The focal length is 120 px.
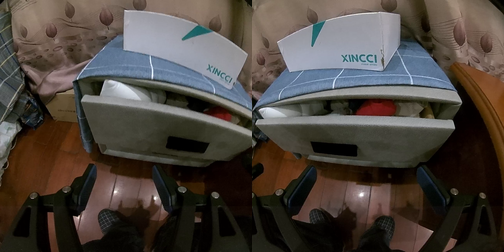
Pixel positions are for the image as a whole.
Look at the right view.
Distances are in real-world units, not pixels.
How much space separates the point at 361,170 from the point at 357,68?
0.478 metres

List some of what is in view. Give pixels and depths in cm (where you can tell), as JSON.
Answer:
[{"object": "grey cabinet", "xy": [448, 102], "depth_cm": 17.4}, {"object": "wooden floor", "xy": [360, 194], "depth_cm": 48.5}, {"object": "red garment", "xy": [376, 109]}, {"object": "drawer", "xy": [356, 135]}, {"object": "blue checked cloth", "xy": [416, 72], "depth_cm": 21.0}, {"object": "white XINCCI box", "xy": [338, 50], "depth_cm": 18.8}]

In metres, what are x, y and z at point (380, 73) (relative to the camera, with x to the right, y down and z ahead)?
(0.006, -0.095, 0.202)

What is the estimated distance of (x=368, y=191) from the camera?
19.44 inches

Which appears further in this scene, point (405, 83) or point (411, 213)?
point (411, 213)

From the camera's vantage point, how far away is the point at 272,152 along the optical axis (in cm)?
59.9

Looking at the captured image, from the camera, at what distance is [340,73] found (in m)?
0.208

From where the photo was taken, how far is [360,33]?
15.3 cm

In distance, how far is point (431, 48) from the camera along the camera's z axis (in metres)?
0.386

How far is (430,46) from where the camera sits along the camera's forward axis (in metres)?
0.381

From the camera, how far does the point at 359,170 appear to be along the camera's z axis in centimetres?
55.5

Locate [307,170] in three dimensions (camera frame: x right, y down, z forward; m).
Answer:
(-0.059, 0.038, 0.083)

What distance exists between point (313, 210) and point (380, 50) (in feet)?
2.126

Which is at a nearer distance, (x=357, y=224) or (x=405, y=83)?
(x=405, y=83)

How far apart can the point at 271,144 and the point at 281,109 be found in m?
0.757

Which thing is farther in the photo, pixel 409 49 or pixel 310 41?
pixel 409 49

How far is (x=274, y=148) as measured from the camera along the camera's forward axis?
2.018 feet

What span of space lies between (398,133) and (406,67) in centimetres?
14.3
